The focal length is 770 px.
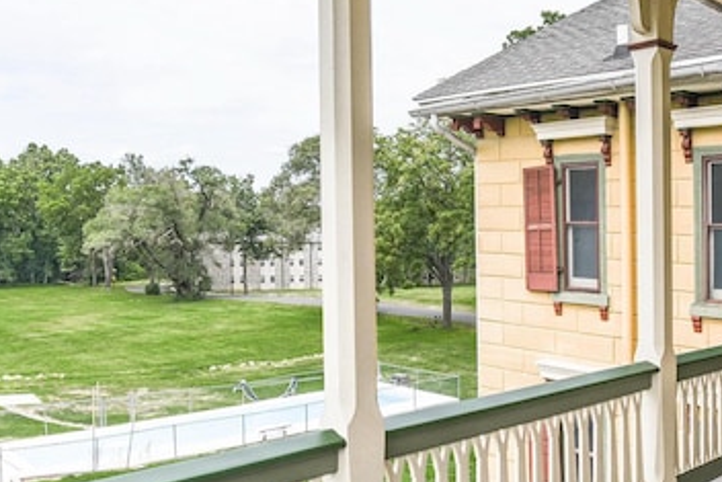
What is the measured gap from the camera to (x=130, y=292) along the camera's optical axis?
478 centimetres

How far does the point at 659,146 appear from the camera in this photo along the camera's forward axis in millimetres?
3579

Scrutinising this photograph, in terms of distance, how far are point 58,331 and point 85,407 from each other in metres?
0.79

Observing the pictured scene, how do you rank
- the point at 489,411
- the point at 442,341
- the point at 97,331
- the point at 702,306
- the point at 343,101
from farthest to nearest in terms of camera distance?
the point at 442,341 > the point at 702,306 > the point at 97,331 > the point at 489,411 > the point at 343,101

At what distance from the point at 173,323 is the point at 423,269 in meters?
6.25

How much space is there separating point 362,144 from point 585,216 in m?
5.41

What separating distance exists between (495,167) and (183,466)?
21.0 ft

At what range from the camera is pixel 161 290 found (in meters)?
5.11

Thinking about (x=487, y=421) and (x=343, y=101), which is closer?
(x=343, y=101)

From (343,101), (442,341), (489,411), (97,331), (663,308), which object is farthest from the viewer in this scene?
(442,341)

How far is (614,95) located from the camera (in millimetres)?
6577

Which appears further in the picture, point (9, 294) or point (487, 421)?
point (9, 294)

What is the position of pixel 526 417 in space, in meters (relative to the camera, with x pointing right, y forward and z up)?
(0.65, 2.98, -0.70)

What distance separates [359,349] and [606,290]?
5303mm

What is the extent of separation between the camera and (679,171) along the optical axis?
22.1ft

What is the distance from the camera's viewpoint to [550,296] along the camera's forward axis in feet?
25.1

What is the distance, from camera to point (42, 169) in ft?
13.6

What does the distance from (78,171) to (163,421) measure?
1.80 meters

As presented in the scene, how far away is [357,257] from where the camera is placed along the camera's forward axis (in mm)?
2396

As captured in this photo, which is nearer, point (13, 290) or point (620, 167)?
point (13, 290)

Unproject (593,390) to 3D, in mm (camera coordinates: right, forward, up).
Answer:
(1016, 3257, -653)

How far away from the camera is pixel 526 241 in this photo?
779 cm

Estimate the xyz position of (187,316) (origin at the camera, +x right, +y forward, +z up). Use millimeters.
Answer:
(-1160, 5439, -524)
